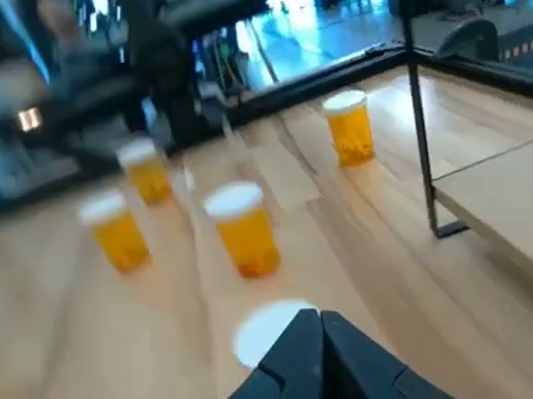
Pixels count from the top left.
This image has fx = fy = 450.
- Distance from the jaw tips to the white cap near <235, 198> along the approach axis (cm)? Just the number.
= 24.4
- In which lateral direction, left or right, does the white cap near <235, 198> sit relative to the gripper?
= left
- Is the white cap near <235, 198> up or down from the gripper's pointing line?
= down
